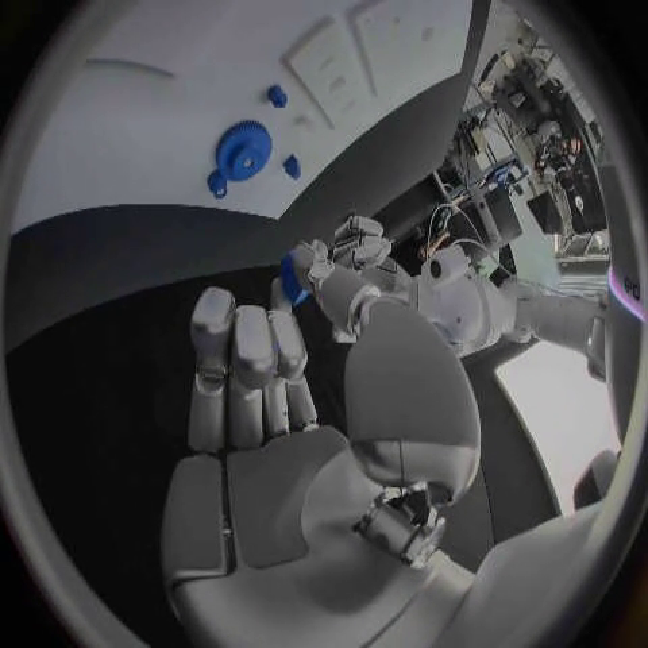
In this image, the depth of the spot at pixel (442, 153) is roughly 37.0cm.
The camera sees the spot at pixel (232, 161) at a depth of 13.9cm.
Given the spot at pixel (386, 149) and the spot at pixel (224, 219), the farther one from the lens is the spot at pixel (386, 149).
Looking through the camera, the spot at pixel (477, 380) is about 185.9cm away.
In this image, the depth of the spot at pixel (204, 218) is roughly 20.4cm.
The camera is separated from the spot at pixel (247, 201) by 23.1cm.
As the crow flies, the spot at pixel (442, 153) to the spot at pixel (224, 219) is 58.8cm.
